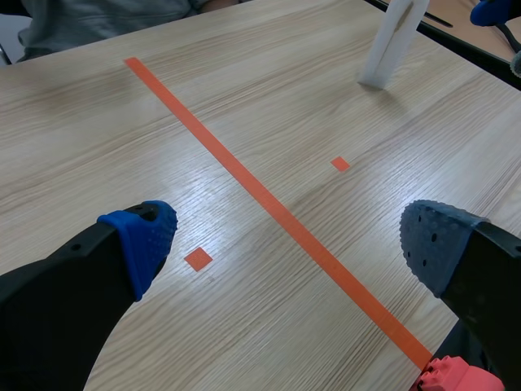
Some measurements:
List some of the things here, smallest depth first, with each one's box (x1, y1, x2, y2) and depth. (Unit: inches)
- orange tape strip: [125, 58, 431, 369], 11.5 in
- orange tape square: [185, 247, 212, 271], 12.3 in
- orange tape square: [331, 156, 350, 172], 16.0 in
- white plastic stand: [358, 0, 429, 89], 16.8 in

